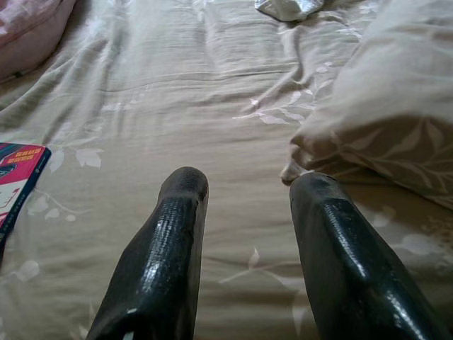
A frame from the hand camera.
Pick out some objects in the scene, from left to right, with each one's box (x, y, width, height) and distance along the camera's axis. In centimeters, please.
pink pillow: [0, 0, 76, 81], 47.7 cm
red and blue book: [0, 143, 51, 120], 36.2 cm
beige floral pillow: [282, 0, 171, 209], 27.6 cm

